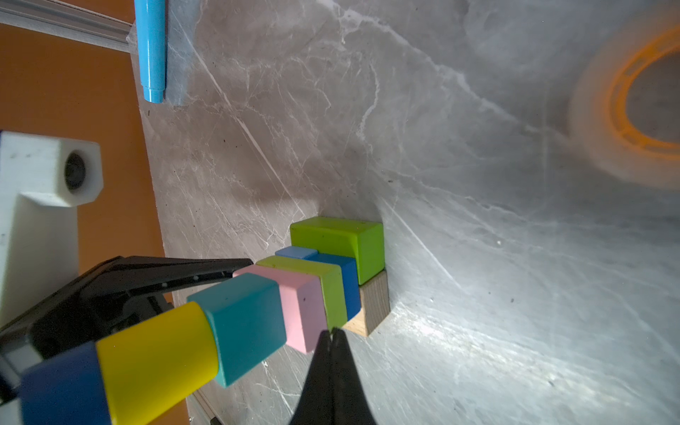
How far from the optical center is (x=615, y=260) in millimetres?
92

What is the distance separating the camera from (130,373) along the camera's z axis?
75mm

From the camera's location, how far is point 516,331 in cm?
11.6

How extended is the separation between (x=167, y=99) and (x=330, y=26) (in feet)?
1.161

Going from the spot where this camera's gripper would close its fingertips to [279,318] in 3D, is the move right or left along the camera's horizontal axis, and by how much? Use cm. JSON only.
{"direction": "left", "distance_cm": 2.4}

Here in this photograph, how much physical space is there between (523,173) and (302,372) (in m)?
0.251

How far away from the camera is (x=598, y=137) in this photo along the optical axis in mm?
89

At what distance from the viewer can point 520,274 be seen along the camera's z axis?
112 millimetres

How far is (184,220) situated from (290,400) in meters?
0.318

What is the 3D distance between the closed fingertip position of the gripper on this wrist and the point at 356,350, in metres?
0.113

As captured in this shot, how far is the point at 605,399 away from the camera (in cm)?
9.9

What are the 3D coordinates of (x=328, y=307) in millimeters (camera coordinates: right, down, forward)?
(-2, 47, 118)

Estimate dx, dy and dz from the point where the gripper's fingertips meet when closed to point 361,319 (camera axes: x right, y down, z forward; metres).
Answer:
(0.018, 0.013, 0.048)

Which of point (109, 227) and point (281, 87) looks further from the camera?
point (109, 227)

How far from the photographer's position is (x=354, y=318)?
0.475 ft

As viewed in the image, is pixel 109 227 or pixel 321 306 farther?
pixel 109 227

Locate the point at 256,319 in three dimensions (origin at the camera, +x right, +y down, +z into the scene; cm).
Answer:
(-3.3, 4.6, 10.3)

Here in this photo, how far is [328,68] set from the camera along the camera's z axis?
0.167 meters

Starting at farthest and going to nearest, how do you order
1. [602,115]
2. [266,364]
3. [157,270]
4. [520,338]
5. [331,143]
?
[266,364] > [331,143] > [157,270] > [520,338] > [602,115]

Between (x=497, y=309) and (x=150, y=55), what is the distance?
48.3 centimetres

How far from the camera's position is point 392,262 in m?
0.156

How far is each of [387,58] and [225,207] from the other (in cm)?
25.3

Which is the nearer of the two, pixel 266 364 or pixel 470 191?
pixel 470 191

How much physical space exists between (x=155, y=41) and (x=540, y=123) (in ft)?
1.488

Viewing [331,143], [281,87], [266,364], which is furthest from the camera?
[266,364]

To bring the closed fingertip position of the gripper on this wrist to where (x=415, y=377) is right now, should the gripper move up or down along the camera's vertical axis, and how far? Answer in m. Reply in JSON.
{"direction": "down", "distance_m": 0.055}

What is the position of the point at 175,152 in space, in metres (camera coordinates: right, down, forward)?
(-0.263, -0.084, 0.399)
